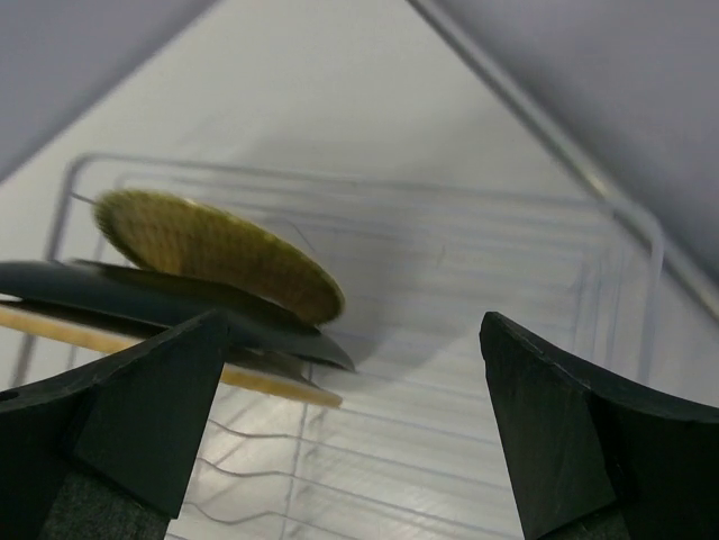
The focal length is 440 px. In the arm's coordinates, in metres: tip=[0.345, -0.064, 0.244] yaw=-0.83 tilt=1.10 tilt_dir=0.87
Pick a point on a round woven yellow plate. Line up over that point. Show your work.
Round woven yellow plate: pixel (165, 233)
Going straight down, the gripper lands at: (432, 345)
Gap right in the image ≈ -0.143 m
Gap up in the image ≈ 0.063 m
Image right, in the arm's axes = (cos(yaw), sin(yaw)) = (cos(-0.83), sin(-0.83)) = (0.675, -0.738)
Image up, in the arm's axes = (-sin(yaw), cos(yaw)) = (0.738, 0.675)
Move = gap right · image right + gap up · image up = -0.143 · (0.675, -0.738) + 0.063 · (0.738, 0.675) = (-0.050, 0.148) m
Goal = tip + move = (0.345, -0.064) + (-0.050, 0.148) = (0.295, 0.084) m
Distance to move = √((-0.050)² + 0.148²) = 0.156 m
Lined up already (within 0.02 m)? 0.156 ≥ 0.02, so no
